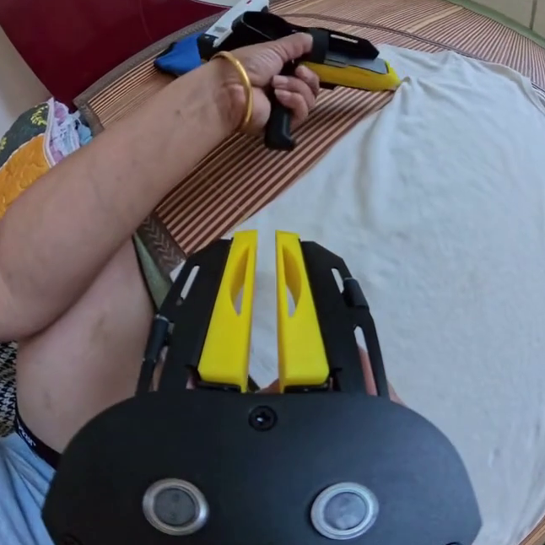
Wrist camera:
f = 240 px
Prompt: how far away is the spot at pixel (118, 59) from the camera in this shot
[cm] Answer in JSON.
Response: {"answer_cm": 47.0}

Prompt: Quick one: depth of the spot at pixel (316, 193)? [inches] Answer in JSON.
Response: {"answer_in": 10.1}

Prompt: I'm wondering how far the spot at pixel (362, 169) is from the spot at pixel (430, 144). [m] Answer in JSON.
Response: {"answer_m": 0.107}

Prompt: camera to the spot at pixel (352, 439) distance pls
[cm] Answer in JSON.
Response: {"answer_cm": 4.6}

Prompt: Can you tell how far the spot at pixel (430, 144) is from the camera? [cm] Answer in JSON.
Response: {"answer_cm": 23.7}

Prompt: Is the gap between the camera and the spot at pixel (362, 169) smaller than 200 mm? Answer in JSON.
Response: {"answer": false}

